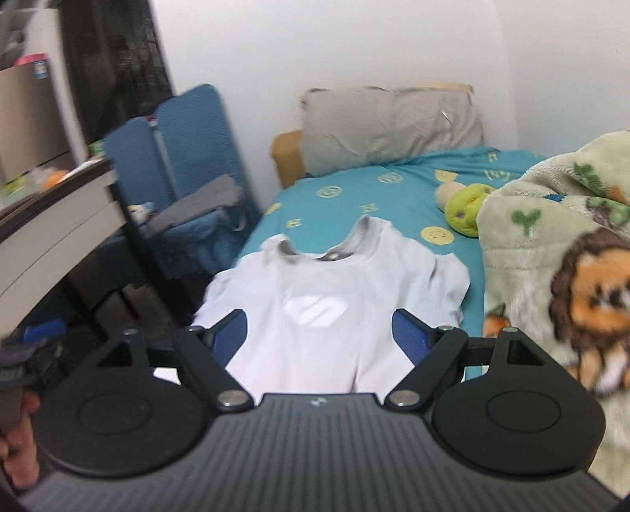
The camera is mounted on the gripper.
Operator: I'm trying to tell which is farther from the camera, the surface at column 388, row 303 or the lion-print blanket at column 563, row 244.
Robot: surface at column 388, row 303
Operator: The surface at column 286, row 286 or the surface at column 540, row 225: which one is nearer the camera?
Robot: surface at column 540, row 225
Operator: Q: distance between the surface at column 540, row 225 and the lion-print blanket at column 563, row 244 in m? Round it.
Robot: 0.05
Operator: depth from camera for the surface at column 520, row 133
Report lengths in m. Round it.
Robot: 1.03
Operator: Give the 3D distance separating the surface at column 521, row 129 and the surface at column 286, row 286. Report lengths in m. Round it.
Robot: 1.23
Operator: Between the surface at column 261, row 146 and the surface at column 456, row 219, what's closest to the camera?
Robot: surface at column 456, row 219
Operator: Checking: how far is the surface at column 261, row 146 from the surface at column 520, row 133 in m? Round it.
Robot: 1.19
